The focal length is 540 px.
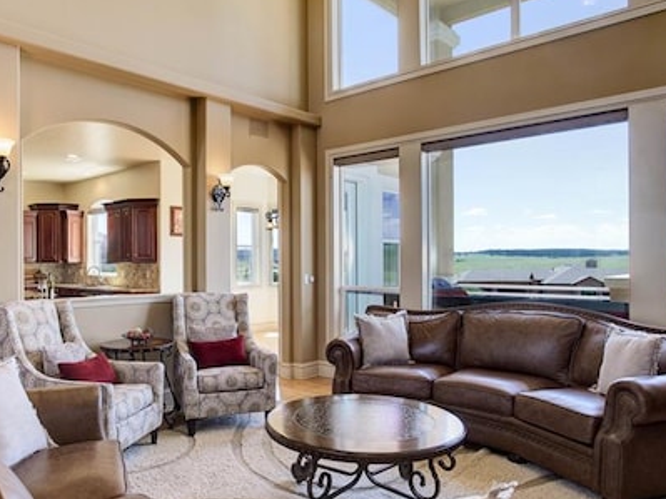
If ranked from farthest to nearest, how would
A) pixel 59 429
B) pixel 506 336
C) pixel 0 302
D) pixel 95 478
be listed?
pixel 506 336
pixel 0 302
pixel 59 429
pixel 95 478

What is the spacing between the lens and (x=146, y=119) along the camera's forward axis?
497cm

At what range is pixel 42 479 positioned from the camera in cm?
194

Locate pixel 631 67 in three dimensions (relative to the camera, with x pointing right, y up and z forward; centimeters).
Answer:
(233, 143, 452)

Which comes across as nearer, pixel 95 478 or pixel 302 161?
pixel 95 478

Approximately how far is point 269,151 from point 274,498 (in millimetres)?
4029

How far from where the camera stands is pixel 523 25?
5141 mm

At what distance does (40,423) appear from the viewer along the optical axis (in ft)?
7.86

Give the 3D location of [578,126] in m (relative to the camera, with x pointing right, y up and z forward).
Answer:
(2.07, 1.05, 4.85)

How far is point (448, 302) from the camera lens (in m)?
5.62

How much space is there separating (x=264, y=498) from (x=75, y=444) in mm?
1161

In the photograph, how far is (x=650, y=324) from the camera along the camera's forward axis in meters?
4.40

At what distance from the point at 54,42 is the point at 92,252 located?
6608 mm

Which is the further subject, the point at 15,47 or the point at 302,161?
the point at 302,161

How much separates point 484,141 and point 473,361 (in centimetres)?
211

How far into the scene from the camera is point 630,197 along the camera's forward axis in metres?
4.53

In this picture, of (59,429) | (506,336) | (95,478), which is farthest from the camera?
(506,336)

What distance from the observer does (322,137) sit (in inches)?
253

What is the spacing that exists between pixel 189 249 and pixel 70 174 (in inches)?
218

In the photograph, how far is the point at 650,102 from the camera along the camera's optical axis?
14.5ft

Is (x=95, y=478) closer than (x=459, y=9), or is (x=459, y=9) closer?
(x=95, y=478)

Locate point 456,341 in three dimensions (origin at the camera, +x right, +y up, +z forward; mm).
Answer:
(1043, -788, 4775)

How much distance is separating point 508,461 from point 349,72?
14.5 ft
